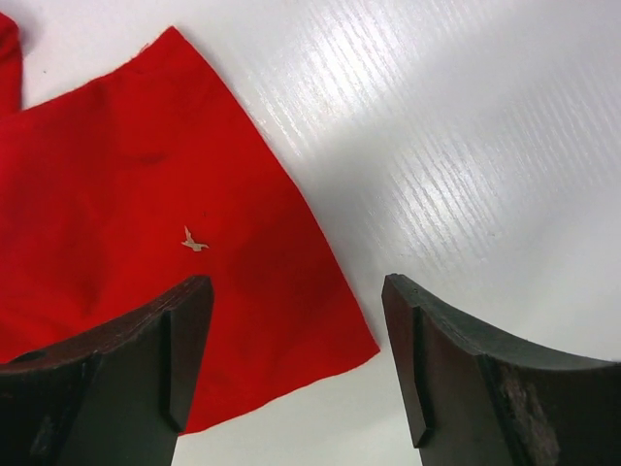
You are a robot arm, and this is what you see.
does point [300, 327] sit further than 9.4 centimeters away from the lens Yes.
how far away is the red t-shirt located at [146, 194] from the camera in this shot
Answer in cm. 16.7 centimeters.
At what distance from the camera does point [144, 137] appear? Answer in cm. 16.2 centimeters.
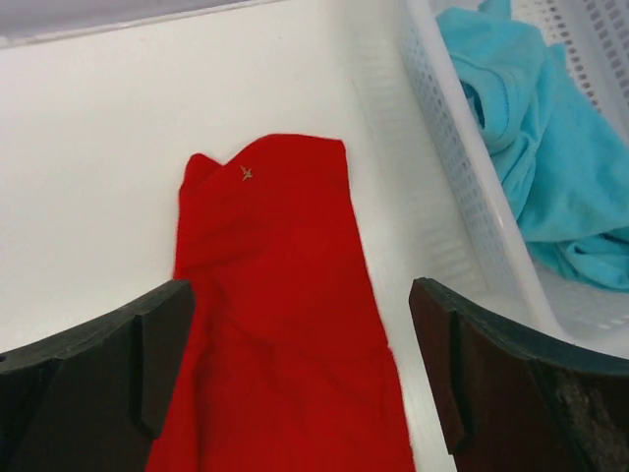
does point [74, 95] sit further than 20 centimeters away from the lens Yes.
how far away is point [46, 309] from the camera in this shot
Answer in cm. 29.0 centimeters.
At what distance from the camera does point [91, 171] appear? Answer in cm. 31.1 centimeters.
